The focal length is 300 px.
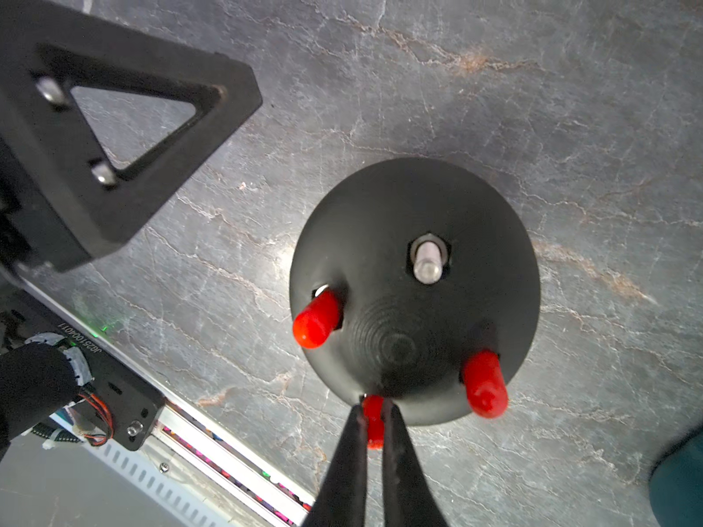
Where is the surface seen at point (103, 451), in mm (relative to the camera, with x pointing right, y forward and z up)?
(-257, 331, -182)

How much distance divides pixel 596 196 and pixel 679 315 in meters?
0.09

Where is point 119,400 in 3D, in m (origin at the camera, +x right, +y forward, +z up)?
(-0.216, 0.296, -0.119)

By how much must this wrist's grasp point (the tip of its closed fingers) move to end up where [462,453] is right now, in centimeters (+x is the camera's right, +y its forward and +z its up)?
(8.3, 14.0, -9.4)

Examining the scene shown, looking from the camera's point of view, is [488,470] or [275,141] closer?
[275,141]

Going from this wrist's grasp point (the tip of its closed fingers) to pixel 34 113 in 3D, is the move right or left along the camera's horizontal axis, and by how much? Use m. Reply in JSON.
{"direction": "left", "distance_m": 0.089}

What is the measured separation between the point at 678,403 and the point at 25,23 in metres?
0.36

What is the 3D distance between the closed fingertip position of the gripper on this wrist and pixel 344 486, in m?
0.03

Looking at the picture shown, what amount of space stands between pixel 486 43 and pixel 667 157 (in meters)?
0.12

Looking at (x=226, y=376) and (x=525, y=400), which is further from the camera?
(x=226, y=376)

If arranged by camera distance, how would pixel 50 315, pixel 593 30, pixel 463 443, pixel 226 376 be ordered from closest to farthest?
pixel 593 30 → pixel 463 443 → pixel 226 376 → pixel 50 315

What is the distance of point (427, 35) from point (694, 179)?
0.18 m

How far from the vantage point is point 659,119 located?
0.514 ft

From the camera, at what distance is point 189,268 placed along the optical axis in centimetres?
25.4

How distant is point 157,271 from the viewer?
26.2 centimetres

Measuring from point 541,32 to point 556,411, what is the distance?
236mm

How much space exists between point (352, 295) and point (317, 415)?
0.19 meters

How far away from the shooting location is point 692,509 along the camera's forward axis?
0.17 metres

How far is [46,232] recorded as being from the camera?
0.09 metres

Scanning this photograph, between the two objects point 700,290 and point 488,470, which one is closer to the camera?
point 700,290

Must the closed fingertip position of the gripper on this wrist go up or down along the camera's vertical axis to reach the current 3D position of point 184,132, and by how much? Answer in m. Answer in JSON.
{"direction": "up", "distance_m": 0.094}

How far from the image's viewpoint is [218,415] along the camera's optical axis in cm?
28.6

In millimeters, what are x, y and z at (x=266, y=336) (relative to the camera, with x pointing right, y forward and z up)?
(-70, 252, -56)

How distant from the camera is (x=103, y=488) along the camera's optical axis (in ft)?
1.13

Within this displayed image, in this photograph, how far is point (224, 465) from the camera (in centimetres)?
30.1

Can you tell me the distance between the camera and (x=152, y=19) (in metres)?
0.21

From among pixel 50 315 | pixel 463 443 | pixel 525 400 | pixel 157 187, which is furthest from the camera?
pixel 50 315
